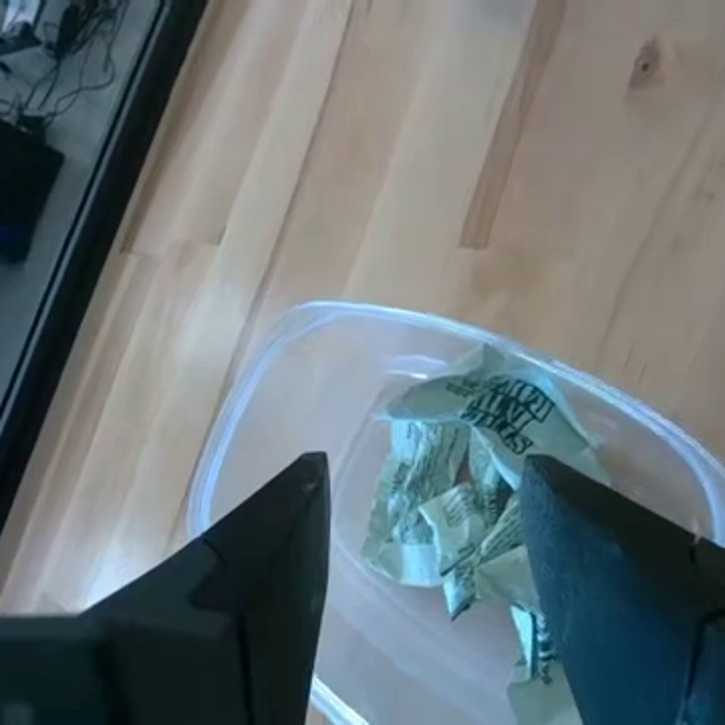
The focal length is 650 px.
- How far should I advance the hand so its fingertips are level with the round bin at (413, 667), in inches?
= 2.1
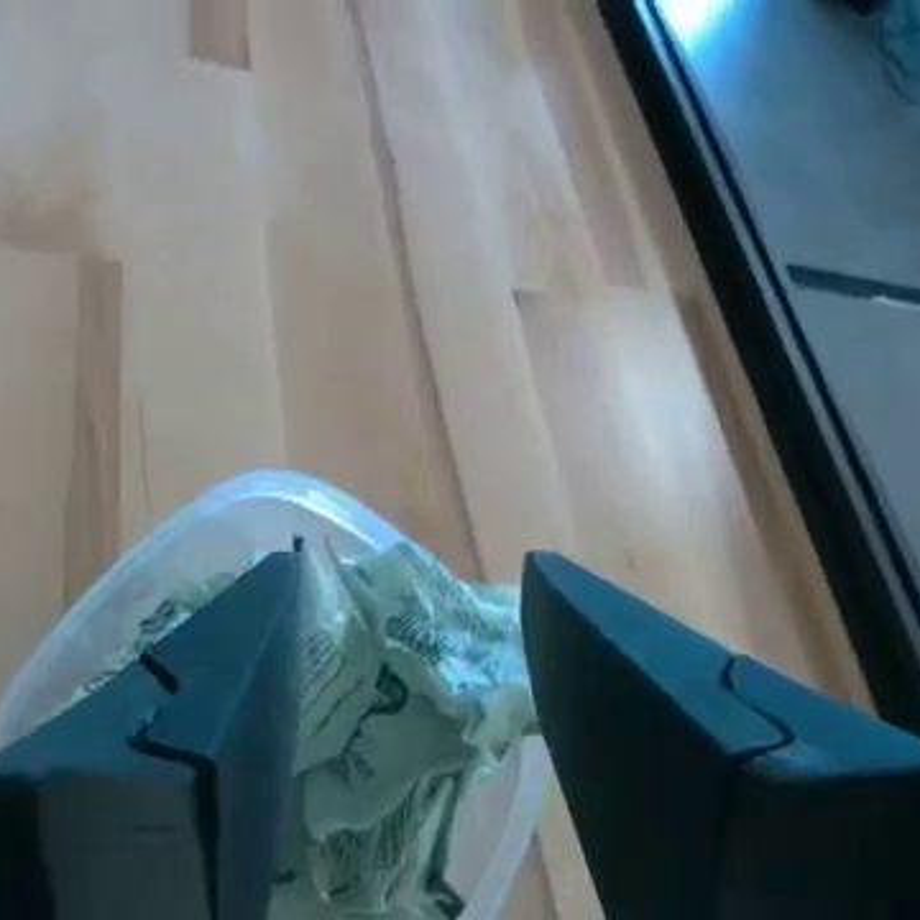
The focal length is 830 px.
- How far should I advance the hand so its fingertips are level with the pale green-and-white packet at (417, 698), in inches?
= 0.5
